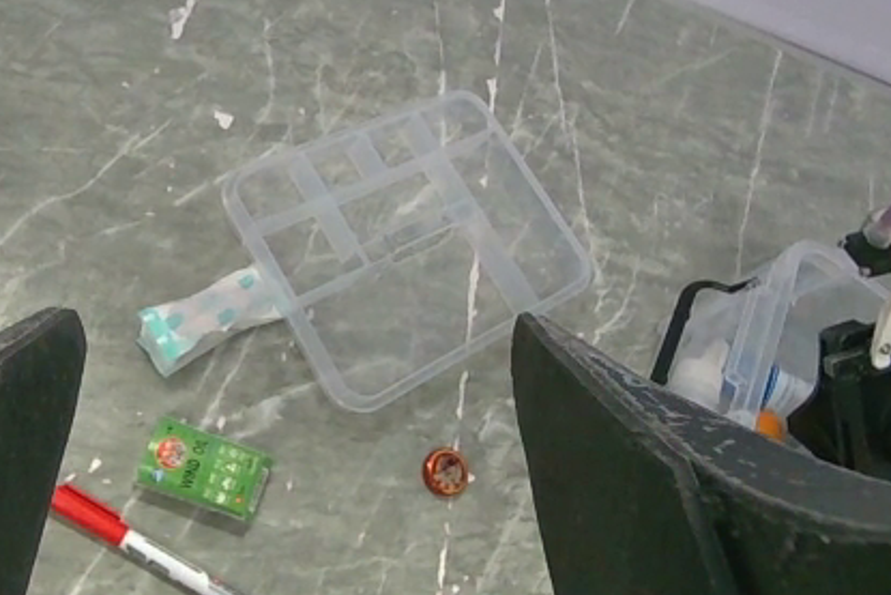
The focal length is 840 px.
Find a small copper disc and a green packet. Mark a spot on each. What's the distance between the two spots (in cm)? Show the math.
Small copper disc: pixel (443, 469), depth ≈ 46.8 cm
Green packet: pixel (194, 465), depth ≈ 41.0 cm
Offset in the image plane ≈ 13.1 cm
Depth offset = 46.8 - 41.0 = 5.8 cm
Total distance = √(offset in the image plane² + depth offset²) = √(13.1² + 5.8²) = 14.3 cm
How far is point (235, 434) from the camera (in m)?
0.45
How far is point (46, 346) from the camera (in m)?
0.13
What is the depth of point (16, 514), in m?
0.12
